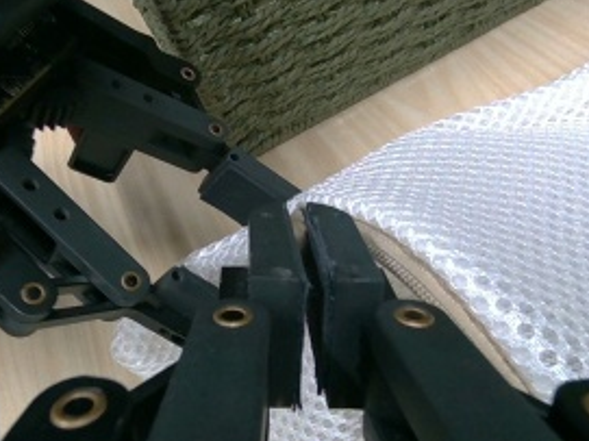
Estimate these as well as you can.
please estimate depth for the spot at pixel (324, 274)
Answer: 0.080m
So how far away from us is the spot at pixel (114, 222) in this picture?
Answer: 0.227m
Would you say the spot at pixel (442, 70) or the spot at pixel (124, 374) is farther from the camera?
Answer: the spot at pixel (442, 70)
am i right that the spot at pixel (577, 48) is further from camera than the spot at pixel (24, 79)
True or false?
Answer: true
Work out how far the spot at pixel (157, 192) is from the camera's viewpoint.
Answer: 0.232m
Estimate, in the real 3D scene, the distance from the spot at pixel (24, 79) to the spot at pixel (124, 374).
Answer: 0.126m
